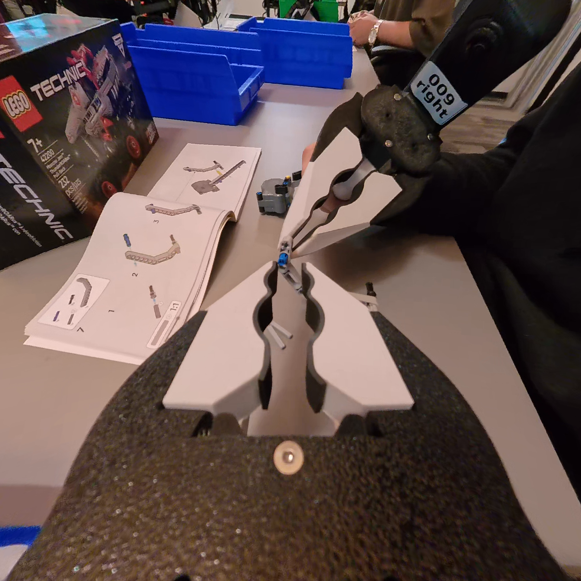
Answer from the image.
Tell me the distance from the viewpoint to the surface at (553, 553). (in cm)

That's 13.8 cm.

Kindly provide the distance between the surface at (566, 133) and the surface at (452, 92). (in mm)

Roughly 130 mm.

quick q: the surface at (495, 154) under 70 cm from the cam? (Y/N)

Y

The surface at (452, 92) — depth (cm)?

I'd estimate 16.6 cm.

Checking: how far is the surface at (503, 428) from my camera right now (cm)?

The surface at (503, 428) sits about 17.6 cm away.

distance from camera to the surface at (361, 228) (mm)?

Depth: 177 mm.

